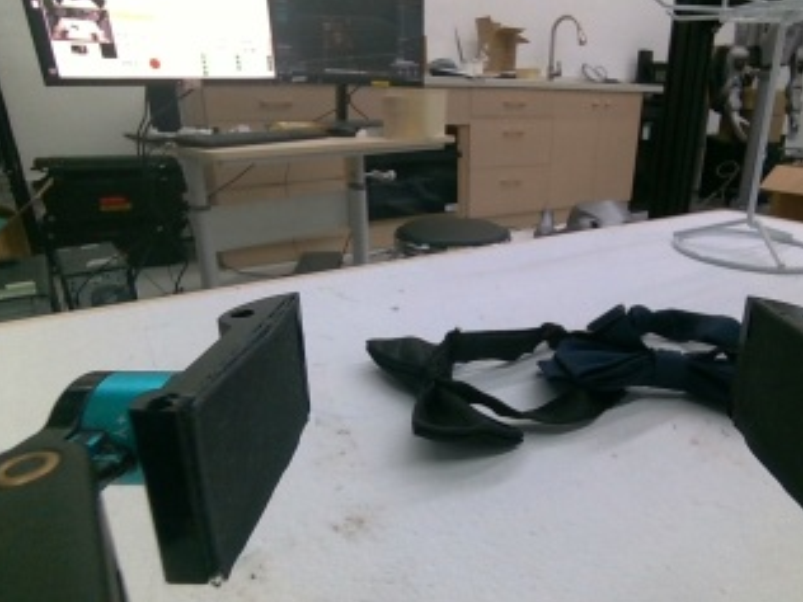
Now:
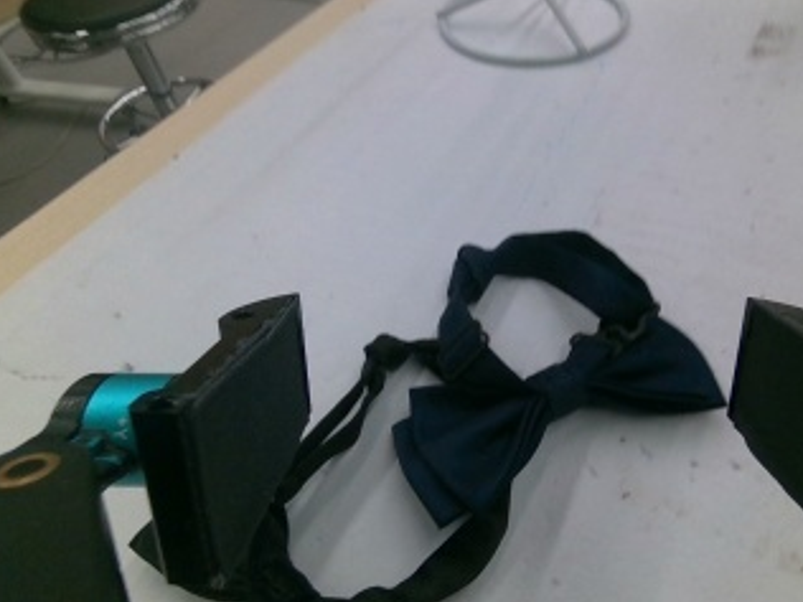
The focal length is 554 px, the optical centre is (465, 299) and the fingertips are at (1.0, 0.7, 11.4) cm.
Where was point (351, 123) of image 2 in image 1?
[586, 264]
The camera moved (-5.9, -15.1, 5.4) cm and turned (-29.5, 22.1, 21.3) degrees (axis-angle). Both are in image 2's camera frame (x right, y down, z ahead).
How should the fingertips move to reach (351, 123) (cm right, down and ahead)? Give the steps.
Match in image 1: (586, 264)
Lens distortion: small
Corrected for the turn = (586, 264) rotated by (29.5, -22.1, -21.3) degrees = (284, -68)
Shift in y = -68 − 123 = -191 px
Pixels from centre = -68 − 299 = -367 px
Depth = (focal length × move down − pixels from centre × move ahead) ÷ shift = (554 × (-15.1) − (-367) × 5.4) ÷ (-191) = (-8365.4 − (-1981.8)) ÷ (-191) = -6383.6 ÷ (-191) = 33.4 cm
Right of the camera = (x − centre x) × depth ÷ focal length = (351 − 465) × 33.4 ÷ 554 = -6.9 cm
Down from the camera = (y − centre y) × depth ÷ focal length = (123 − 299) × 33.4 ÷ 554 = -10.6 cm
From the fingertips = (right, down, depth) − fingertips = (-6.9, -10.6, 33.4) − (1.0, 0.7, 11.4) = (-7.9, -11.3, 22.0) cm
Would closing now pinch that exact spot? no
